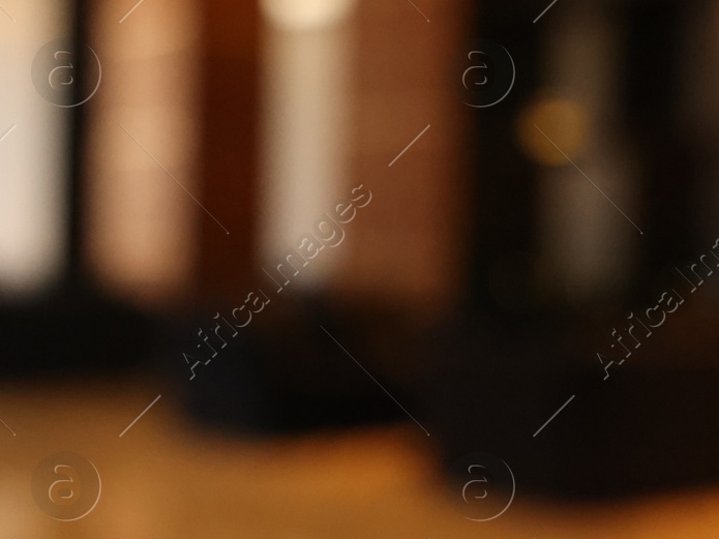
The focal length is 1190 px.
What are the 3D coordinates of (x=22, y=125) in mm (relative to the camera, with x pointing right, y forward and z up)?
(-3131, 10859, 1335)

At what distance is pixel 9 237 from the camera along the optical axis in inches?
435

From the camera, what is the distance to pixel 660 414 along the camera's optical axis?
510 centimetres

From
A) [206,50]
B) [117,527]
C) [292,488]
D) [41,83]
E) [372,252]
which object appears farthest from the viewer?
[41,83]

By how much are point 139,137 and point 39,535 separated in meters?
5.51

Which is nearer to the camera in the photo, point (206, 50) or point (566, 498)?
point (566, 498)

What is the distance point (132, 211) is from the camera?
31.0 ft

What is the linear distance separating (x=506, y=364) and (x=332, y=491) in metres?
0.97

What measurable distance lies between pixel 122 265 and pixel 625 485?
5504 mm

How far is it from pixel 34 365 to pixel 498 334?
3.75m

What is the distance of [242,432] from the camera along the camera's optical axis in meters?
6.38

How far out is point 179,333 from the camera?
272 inches

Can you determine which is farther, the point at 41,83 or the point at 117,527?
the point at 41,83

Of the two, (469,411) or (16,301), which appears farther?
(16,301)

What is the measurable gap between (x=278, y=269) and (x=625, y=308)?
9.79 ft

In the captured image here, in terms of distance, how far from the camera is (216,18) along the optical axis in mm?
8728

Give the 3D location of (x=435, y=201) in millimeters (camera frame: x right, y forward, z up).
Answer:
(430, 6929, 394)

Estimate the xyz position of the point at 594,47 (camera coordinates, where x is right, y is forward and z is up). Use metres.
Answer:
(1.27, 6.61, 1.21)

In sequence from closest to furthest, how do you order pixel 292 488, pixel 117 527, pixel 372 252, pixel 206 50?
pixel 117 527
pixel 292 488
pixel 372 252
pixel 206 50

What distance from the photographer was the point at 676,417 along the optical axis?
5.16 metres

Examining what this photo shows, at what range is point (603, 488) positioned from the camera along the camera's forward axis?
4.93 m

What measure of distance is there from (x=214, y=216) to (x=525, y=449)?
4.38 meters

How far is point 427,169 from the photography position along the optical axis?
22.9 feet
